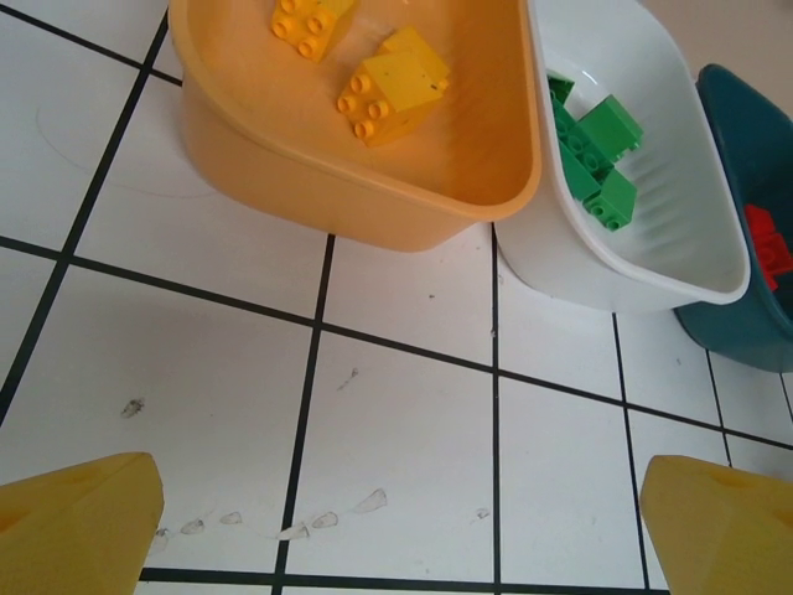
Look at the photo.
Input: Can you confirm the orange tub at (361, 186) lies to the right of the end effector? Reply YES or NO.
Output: NO
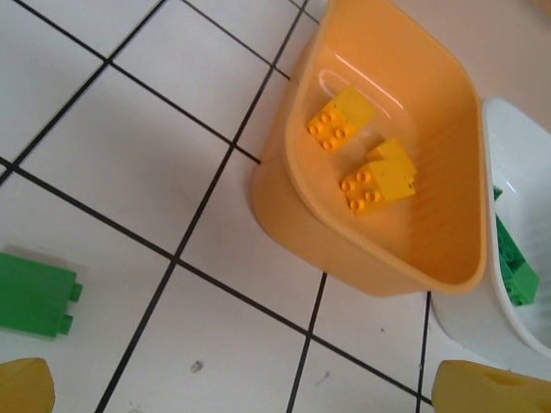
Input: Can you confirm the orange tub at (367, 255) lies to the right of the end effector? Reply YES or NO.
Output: YES
